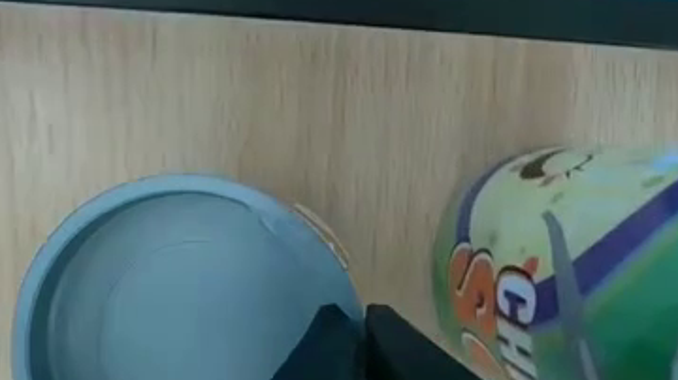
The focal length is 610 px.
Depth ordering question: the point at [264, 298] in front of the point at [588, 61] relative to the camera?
Yes.
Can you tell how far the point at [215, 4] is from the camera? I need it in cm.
11.2 centimeters.
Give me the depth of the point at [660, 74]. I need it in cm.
16.5 centimeters.
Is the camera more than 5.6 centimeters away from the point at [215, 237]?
Yes.
